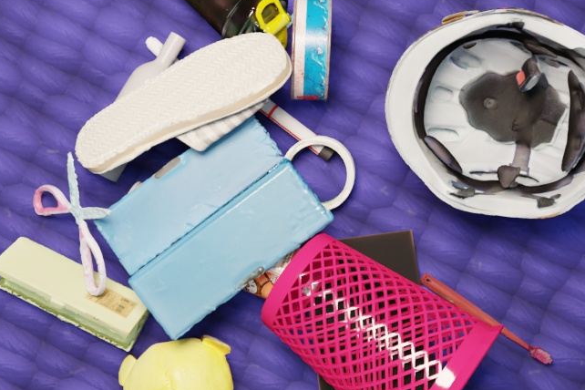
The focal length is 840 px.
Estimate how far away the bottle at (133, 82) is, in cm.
103.8
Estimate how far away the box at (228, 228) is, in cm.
95.9
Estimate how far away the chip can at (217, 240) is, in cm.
101.7
